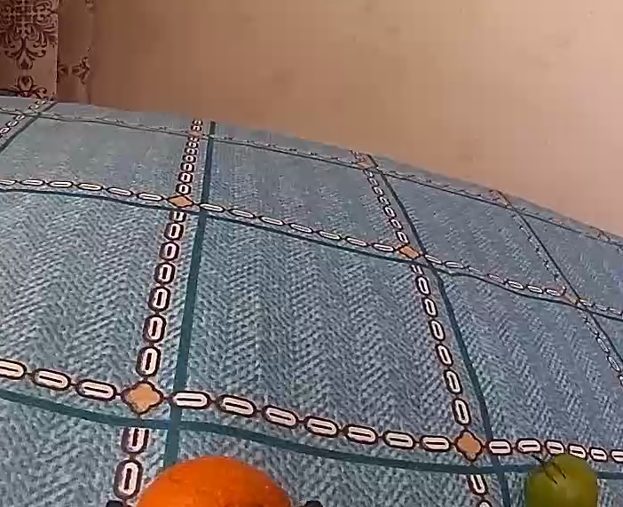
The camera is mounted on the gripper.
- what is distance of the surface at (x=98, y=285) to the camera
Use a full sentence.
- The distance between the camera and the surface at (x=98, y=285) comes out to 8.2 inches.
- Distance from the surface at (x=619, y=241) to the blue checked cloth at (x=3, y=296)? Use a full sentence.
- distance from the blue checked cloth at (x=3, y=296) to the surface at (x=619, y=241) is roughly 20.2 inches
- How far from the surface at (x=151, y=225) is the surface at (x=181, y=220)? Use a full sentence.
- Between the surface at (x=181, y=220) and the surface at (x=151, y=225), the distance is 0.6 inches.
